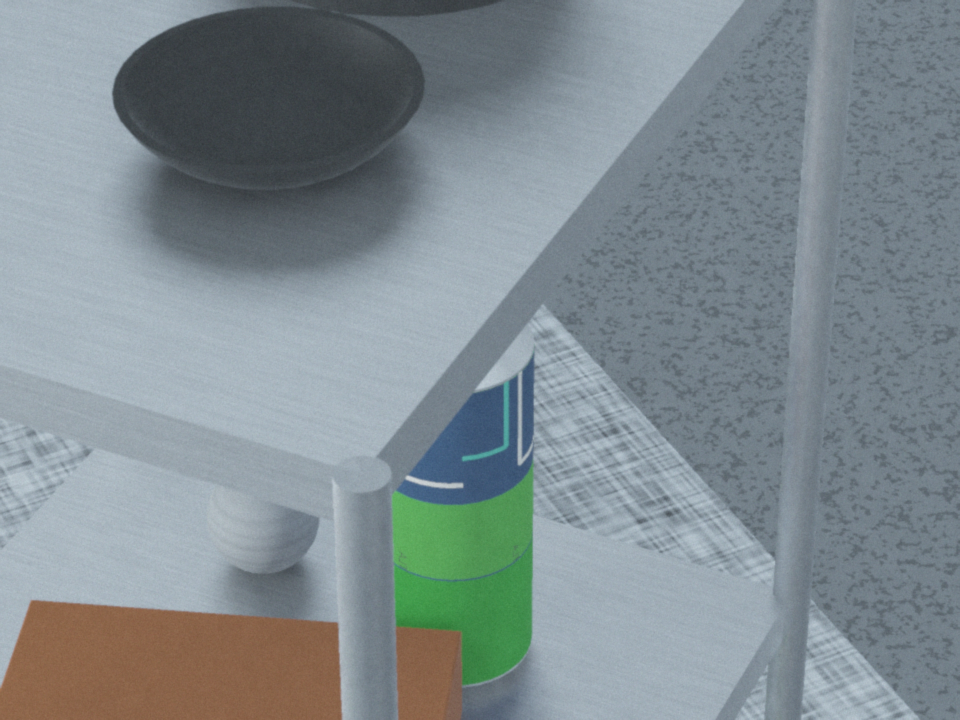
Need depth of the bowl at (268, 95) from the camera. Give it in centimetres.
roughly 83.7 cm
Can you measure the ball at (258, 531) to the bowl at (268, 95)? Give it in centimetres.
roughly 28.9 cm
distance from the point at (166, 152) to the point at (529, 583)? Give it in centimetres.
roughly 31.6 cm
